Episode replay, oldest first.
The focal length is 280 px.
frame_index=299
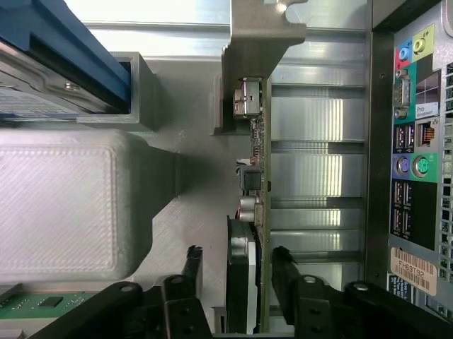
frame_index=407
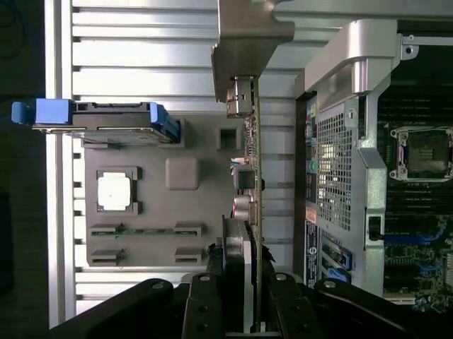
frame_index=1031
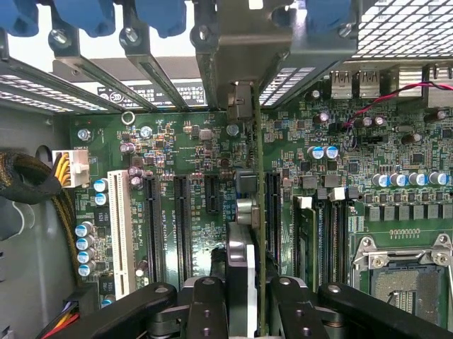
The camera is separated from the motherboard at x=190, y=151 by 18.9 cm.
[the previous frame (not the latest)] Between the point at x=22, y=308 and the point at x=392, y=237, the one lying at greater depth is the point at x=22, y=308.
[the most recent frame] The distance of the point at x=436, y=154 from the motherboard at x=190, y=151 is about 17.1 cm.
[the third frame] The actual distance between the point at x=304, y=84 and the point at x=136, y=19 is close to 7.4 cm.
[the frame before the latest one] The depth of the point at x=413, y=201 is 37.4 cm.
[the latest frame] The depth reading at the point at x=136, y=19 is 7.5 cm.
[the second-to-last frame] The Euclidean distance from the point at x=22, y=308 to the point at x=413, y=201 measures 159.1 cm.
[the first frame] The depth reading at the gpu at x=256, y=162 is 12.9 cm.
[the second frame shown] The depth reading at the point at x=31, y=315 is 126.4 cm.
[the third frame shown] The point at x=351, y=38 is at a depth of 8.0 cm.
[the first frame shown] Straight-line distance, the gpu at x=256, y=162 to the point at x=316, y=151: 8.7 cm.
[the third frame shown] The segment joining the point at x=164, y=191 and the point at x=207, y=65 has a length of 11.3 cm.
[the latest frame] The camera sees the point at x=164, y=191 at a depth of 19.0 cm.
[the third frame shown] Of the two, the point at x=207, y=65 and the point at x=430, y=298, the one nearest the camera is the point at x=207, y=65.
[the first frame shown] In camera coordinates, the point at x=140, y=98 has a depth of 15.0 cm.
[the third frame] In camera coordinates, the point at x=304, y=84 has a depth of 12.1 cm.
